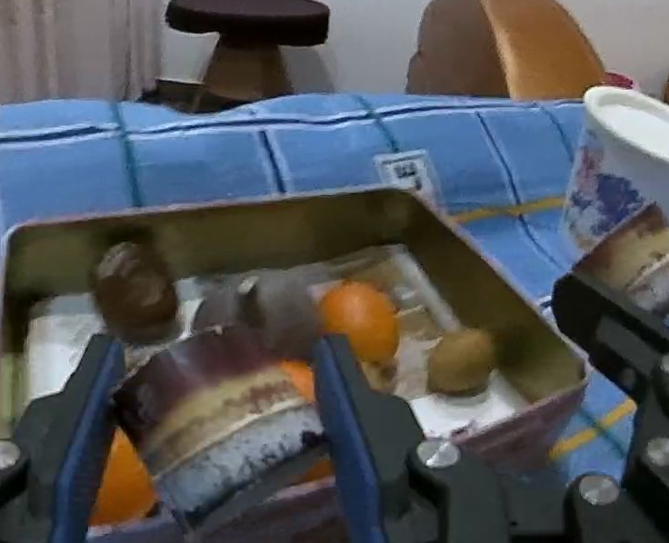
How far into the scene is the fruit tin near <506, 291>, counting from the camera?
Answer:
9 inches
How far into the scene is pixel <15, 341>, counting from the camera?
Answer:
8 inches
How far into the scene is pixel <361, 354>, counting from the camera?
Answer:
9 inches
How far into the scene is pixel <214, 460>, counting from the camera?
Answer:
3 inches
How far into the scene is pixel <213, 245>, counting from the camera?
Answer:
10 inches
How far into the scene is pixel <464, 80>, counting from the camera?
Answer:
56 inches
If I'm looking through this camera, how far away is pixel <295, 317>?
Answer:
8 inches
